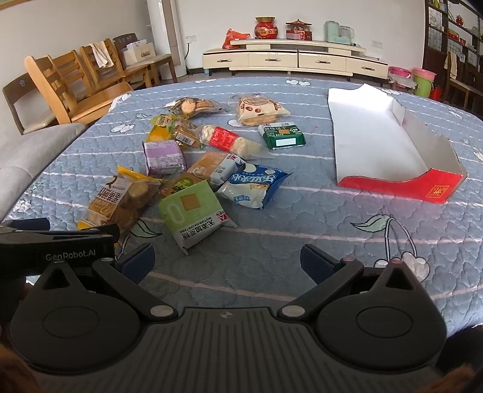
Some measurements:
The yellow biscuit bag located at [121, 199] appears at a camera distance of 21.6 cm.
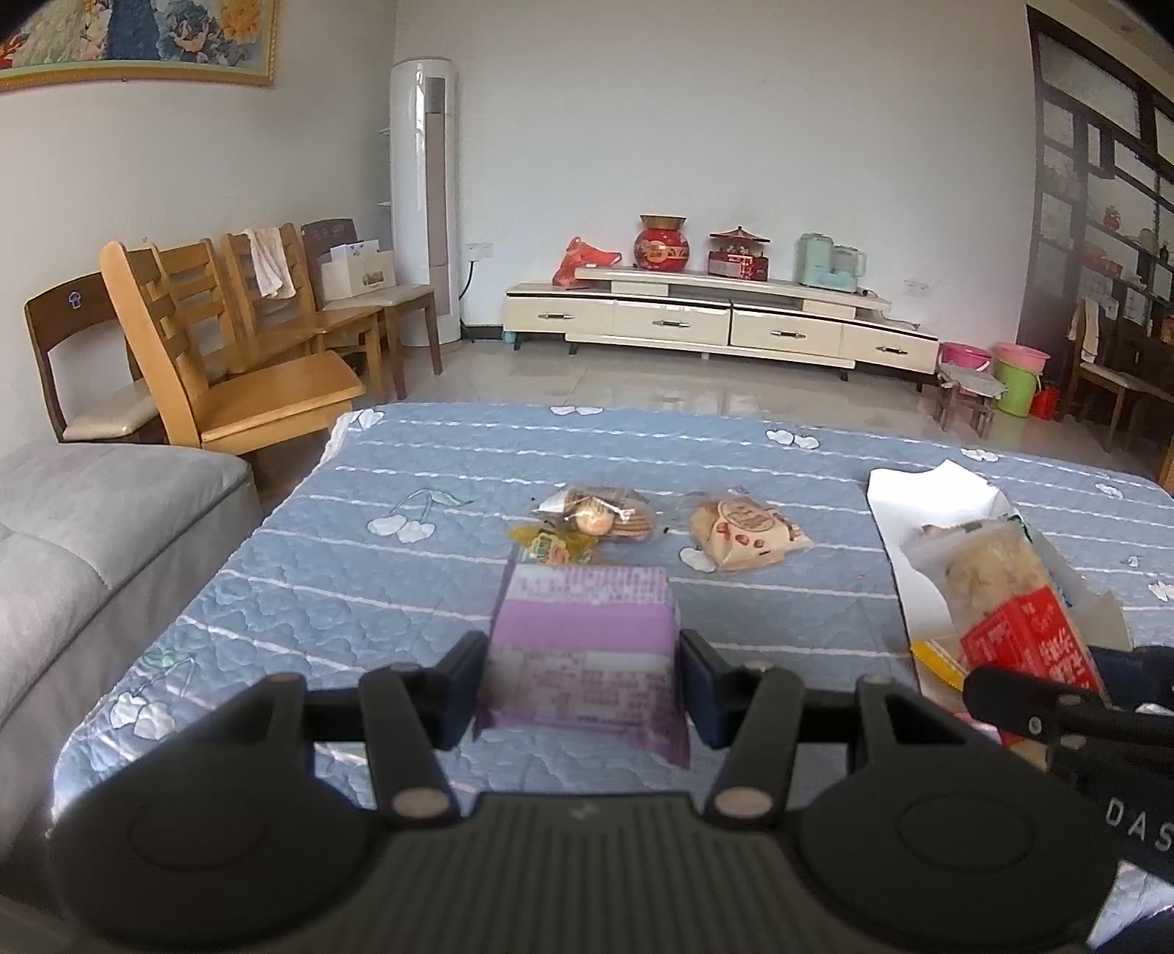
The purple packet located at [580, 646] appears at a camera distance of 12.8 cm.
